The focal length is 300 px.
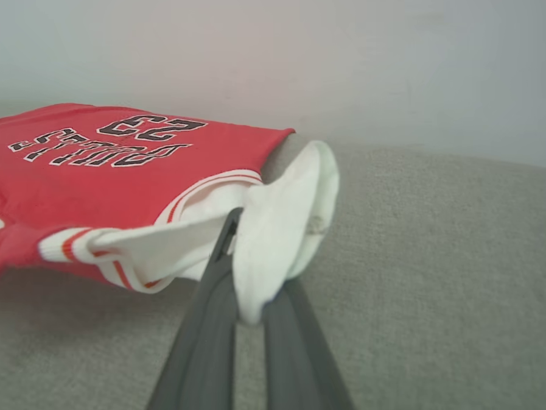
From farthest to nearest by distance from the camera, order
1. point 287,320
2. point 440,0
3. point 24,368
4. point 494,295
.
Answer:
point 440,0 > point 494,295 > point 24,368 > point 287,320

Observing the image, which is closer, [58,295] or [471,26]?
[58,295]

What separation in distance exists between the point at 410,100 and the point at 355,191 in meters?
0.268

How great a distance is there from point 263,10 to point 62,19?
32.9 cm

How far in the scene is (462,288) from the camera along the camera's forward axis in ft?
0.589

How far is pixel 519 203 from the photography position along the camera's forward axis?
0.237 m

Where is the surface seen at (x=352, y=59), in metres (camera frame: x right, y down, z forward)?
(0.108, -0.197, 0.408)

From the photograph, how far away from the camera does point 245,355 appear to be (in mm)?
147

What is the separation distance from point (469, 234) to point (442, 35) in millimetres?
294

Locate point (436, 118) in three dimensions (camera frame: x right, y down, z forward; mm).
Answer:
(233, -124, 439)

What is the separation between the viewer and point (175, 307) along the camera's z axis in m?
0.161

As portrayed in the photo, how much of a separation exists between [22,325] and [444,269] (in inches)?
9.68

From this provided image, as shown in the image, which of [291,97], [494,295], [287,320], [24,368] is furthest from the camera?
[291,97]

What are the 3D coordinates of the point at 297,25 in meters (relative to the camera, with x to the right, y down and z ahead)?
(0.033, -0.238, 0.393)

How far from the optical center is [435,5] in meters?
0.358

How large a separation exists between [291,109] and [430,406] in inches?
16.18

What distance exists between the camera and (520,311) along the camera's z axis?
171 mm

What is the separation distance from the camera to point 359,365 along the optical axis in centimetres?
14.7

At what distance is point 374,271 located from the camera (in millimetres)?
184

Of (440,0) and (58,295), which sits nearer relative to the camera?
(58,295)

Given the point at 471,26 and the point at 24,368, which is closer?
the point at 24,368

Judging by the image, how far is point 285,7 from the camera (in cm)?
38.1

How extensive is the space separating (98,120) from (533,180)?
0.425 meters
